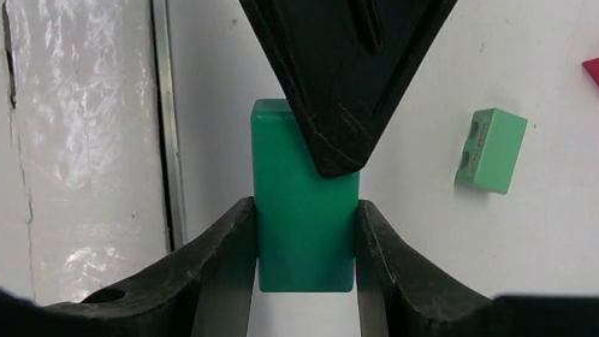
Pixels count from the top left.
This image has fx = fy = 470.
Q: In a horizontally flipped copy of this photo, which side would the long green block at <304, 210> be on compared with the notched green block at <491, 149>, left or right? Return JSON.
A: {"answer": "right"}
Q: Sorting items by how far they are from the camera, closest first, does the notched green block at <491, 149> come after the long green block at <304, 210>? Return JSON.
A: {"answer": "yes"}
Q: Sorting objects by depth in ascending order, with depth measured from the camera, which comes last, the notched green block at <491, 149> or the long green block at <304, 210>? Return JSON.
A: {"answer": "the notched green block"}
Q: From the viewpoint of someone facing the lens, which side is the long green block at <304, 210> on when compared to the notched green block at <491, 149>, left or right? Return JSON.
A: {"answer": "right"}
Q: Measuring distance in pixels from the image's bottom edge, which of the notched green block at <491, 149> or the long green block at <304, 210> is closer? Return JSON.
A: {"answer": "the long green block"}
